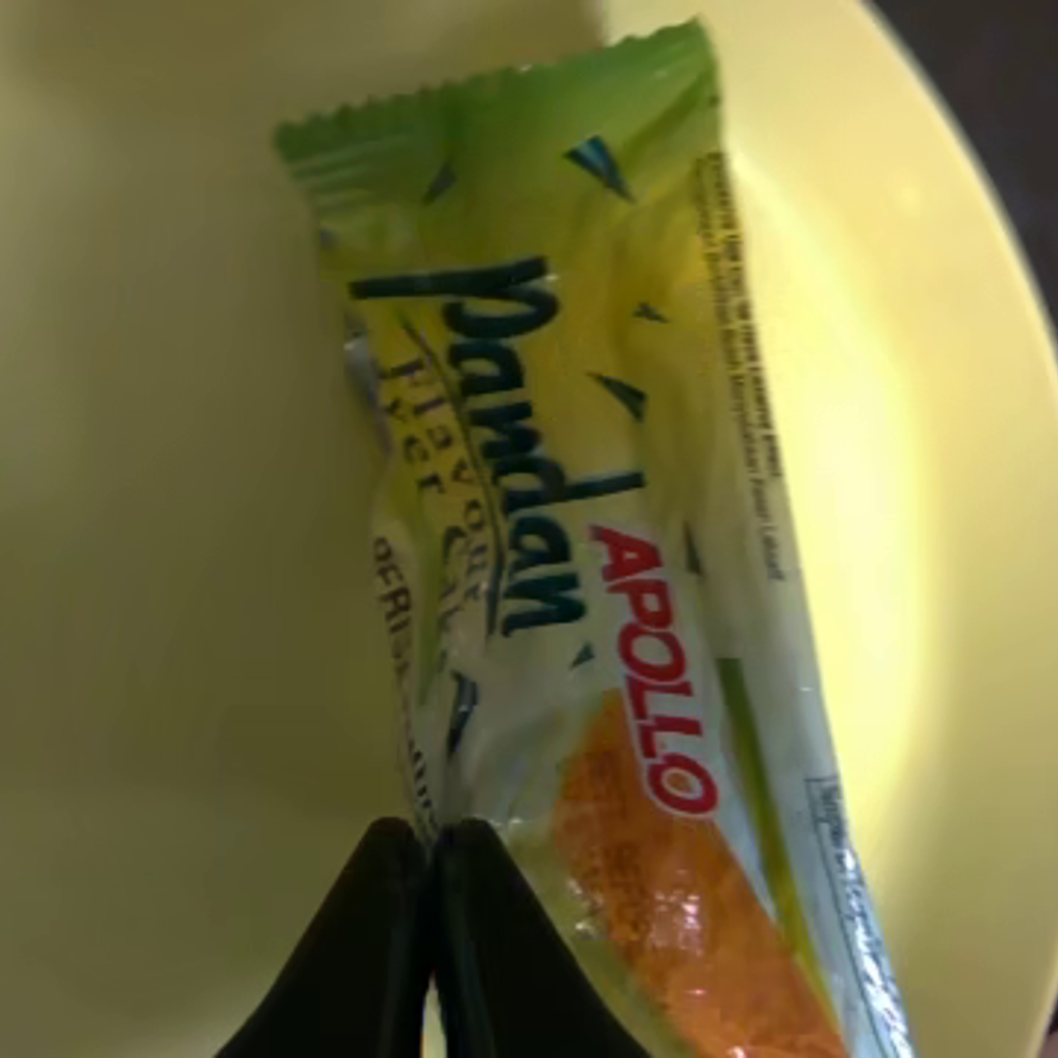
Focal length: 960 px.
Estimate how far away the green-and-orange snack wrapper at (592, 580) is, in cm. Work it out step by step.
Physical size ≈ 3.9 cm
Opposite edges: (385, 623), (790, 540)
Apparent size = √((790 − 385)² + (623 − 540)²) = 413 px
Distance = focal length × physical size ÷ apparent size = 960 × 3.9 ÷ 413 = 9.1 cm
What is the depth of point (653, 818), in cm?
8.7
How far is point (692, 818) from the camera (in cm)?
8.7
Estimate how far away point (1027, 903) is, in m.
0.109
